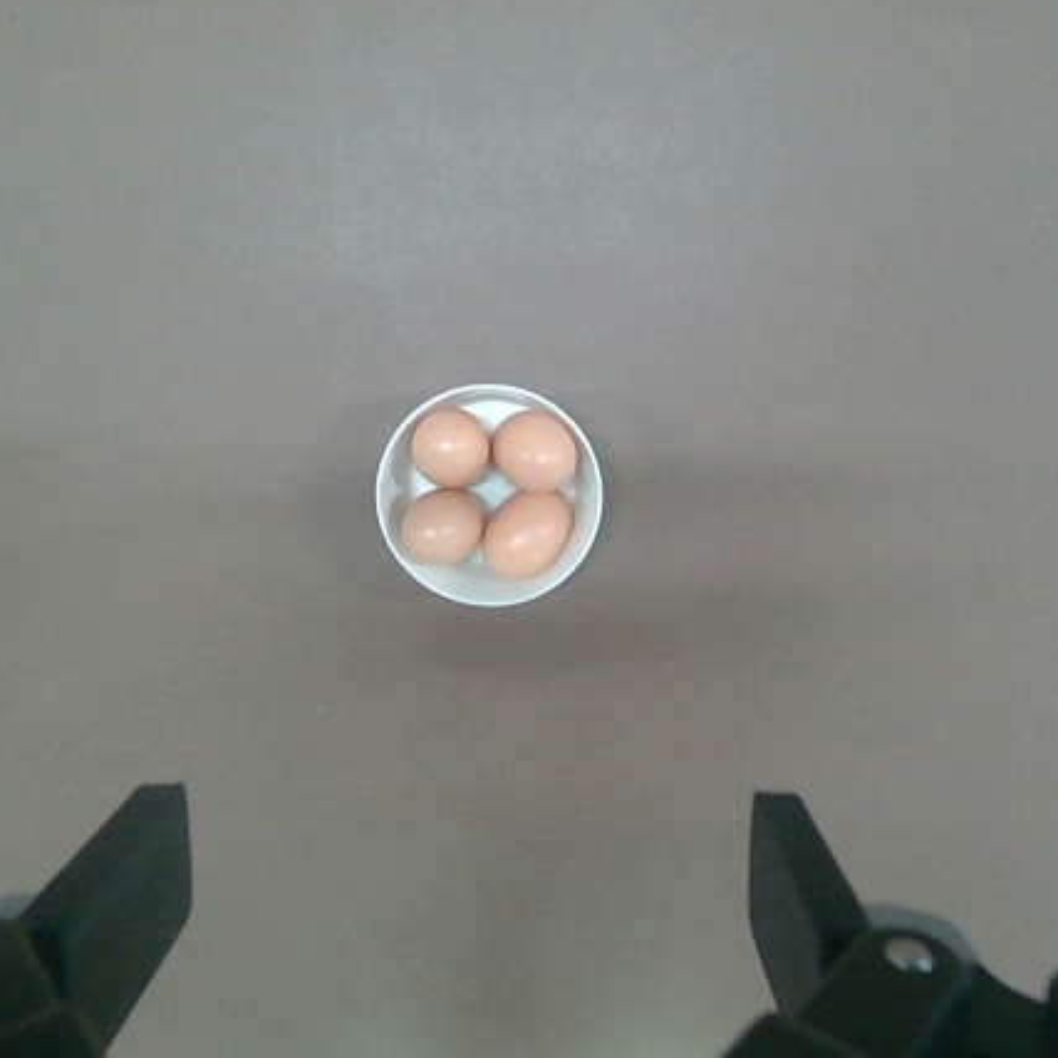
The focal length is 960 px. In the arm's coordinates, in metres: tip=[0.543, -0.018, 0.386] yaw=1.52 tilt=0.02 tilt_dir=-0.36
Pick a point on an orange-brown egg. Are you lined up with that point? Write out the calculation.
Orange-brown egg: at (444, 524)
Going straight down, the gripper lands at: (519, 490)
Error right in the picture ≈ -0.039 m
Error up in the picture ≈ -0.016 m
Picture right, in the arm's axes = (cos(yaw), sin(yaw)) = (cos(1.52), sin(1.52)) = (0.051, 0.999)
Picture up, in the arm's axes = (-sin(yaw), cos(yaw)) = (-0.999, 0.051)
Move = error right × picture right + error up × picture up = -0.039 × (0.051, 0.999) + (-0.016) × (-0.999, 0.051) = (0.014, -0.040) m
New position = tip + move = (0.543, -0.018) + (0.014, -0.040) = (0.557, -0.058) m
Length of the move = √(0.014² + (-0.040)²) = 0.042 m
Lined up (within 0.02 m)? 0.042 ≥ 0.02, so no
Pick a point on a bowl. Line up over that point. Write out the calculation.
Bowl: at (472, 585)
Going straight down, the gripper lands at: (519, 490)
Error right in the picture ≈ -0.027 m
Error up in the picture ≈ -0.053 m
Picture right, in the arm's axes = (cos(yaw), sin(yaw)) = (cos(1.52), sin(1.52)) = (0.051, 0.999)
Picture up, in the arm's axes = (-sin(yaw), cos(yaw)) = (-0.999, 0.051)
Move = error right × picture right + error up × picture up = -0.027 × (0.051, 0.999) + (-0.053) × (-0.999, 0.051) = (0.052, -0.030) m
New position = tip + move = (0.543, -0.018) + (0.052, -0.030) = (0.595, -0.048) m
Length of the move = √(0.052² + (-0.030)²) = 0.060 m
Already lined up (within 0.02 m)? 0.060 ≥ 0.02, so no
